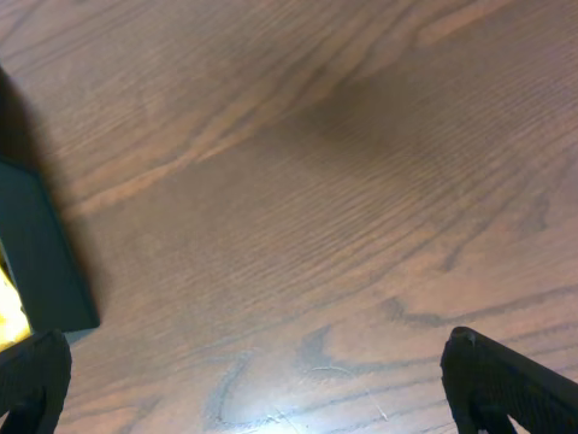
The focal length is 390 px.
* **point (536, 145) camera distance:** 0.32 m
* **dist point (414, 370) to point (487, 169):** 0.17 m
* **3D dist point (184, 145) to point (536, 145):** 0.30 m
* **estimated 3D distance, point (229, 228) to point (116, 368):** 0.16 m
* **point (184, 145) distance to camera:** 0.37 m
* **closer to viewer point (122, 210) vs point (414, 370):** Point (414, 370)
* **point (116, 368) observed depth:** 0.34 m
